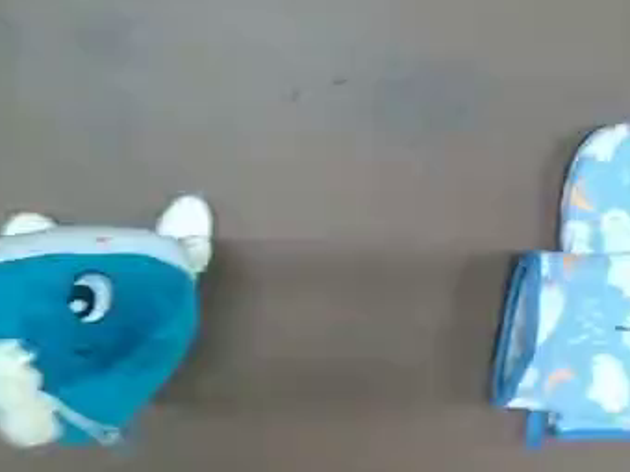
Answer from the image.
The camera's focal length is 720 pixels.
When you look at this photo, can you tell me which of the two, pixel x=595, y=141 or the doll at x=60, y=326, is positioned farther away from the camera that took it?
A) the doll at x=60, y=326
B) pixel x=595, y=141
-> B
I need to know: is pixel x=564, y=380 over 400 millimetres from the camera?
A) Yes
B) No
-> A
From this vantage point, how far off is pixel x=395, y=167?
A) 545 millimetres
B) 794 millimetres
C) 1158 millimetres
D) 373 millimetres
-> A
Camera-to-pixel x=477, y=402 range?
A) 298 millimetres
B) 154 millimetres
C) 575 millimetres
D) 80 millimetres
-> C
